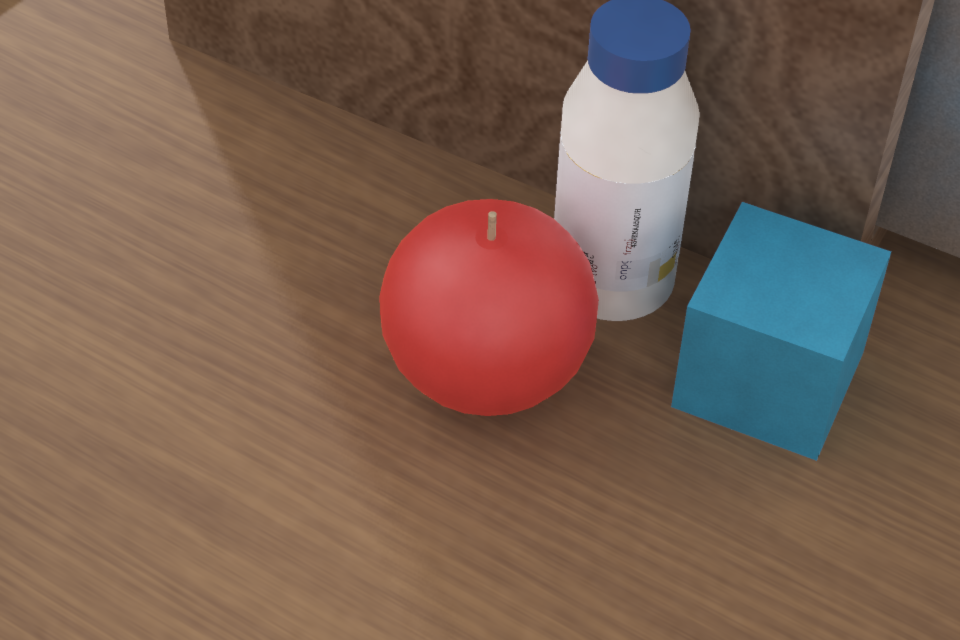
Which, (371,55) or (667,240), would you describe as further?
(371,55)

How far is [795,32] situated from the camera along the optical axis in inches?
21.94

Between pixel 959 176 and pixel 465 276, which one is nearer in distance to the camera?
pixel 465 276

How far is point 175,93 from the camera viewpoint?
2.273 ft

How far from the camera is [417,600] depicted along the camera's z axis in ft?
1.805

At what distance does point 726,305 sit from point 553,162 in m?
0.112

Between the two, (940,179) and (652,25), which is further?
(940,179)

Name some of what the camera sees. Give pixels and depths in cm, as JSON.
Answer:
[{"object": "bottle", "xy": [629, 154], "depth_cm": 56.6}]

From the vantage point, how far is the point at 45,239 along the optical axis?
25.31 inches

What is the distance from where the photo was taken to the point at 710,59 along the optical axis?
58.1 cm

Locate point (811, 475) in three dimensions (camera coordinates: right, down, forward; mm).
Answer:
(105, 49, 583)

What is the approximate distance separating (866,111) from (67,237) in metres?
0.275

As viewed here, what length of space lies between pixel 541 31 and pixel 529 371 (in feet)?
0.400

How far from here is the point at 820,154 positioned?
1.920ft

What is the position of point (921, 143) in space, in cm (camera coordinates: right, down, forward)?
(14.3, -5.7, 59.8)

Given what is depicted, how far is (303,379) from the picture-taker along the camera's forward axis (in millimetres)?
604

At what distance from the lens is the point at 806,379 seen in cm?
56.2

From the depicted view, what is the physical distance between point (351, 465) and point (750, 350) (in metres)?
0.129
